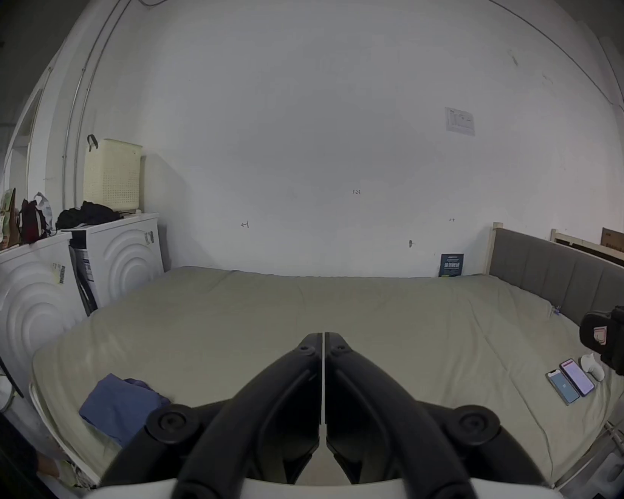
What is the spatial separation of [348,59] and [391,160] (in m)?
0.693

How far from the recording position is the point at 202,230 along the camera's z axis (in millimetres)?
1271

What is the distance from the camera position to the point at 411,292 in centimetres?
92.3

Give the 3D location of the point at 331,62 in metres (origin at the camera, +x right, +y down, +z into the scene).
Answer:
(0.098, -1.104, 0.948)

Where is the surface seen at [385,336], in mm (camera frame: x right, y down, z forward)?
(233, 280, 628)

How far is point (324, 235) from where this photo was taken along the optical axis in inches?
47.61

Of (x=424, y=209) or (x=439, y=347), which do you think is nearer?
(x=439, y=347)

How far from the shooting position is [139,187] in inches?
48.74

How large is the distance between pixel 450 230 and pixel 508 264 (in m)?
0.423

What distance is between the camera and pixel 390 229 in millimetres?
1171

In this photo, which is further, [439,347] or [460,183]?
[460,183]

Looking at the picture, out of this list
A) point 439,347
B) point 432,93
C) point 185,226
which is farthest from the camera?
point 185,226

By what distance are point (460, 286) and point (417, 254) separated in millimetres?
333

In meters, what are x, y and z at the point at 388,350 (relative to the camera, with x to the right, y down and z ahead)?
(0.219, 0.298, 0.559)

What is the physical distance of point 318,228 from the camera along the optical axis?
1203mm

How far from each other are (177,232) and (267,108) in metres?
0.991

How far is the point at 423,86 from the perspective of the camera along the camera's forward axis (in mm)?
930

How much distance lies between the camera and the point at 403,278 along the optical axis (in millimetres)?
1105

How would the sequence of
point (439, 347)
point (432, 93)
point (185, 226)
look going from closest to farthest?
point (439, 347)
point (432, 93)
point (185, 226)

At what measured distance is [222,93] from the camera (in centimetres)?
104.4

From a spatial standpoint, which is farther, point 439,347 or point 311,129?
point 311,129

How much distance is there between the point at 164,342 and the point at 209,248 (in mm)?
838

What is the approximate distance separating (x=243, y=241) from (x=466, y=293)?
1260 millimetres
